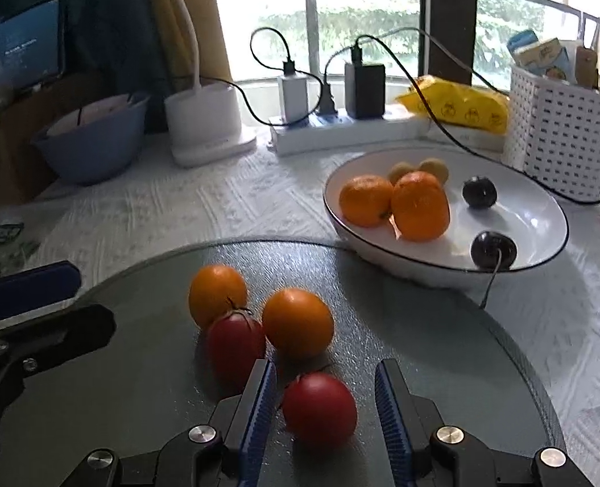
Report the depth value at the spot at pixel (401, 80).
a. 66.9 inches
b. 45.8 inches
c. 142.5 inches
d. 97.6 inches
a. 66.9 inches
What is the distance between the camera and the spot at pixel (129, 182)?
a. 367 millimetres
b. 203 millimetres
a. 367 millimetres
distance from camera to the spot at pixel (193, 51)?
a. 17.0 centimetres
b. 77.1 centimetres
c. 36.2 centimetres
c. 36.2 centimetres
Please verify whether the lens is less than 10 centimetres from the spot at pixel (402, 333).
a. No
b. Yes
a. No
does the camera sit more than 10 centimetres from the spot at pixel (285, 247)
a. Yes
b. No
a. Yes
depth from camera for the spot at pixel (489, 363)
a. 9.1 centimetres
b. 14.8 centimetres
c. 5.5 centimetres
b. 14.8 centimetres
